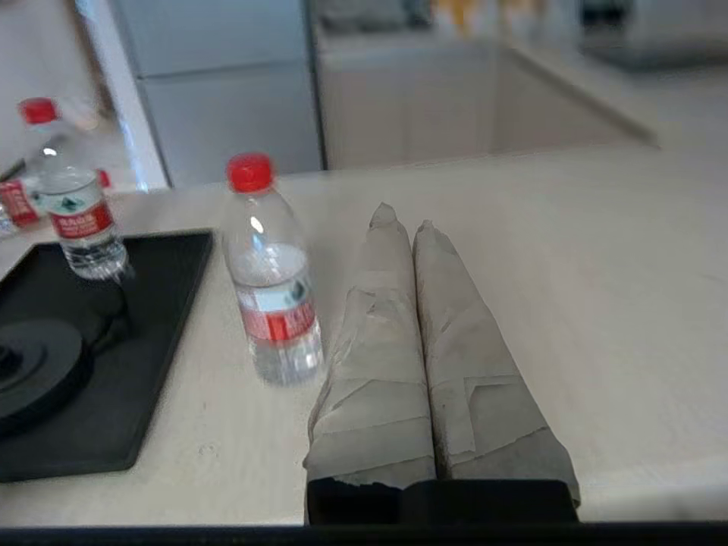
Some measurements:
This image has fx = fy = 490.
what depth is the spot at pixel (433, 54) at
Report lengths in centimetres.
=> About 184.1 centimetres.
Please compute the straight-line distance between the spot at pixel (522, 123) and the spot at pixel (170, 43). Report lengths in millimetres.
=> About 1213 millimetres.
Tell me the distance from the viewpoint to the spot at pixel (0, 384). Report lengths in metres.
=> About 0.436 metres.
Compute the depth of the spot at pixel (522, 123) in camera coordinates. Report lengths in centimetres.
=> About 162.5 centimetres.
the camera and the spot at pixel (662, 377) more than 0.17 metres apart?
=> Yes.
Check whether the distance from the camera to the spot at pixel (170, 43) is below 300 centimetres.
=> Yes.
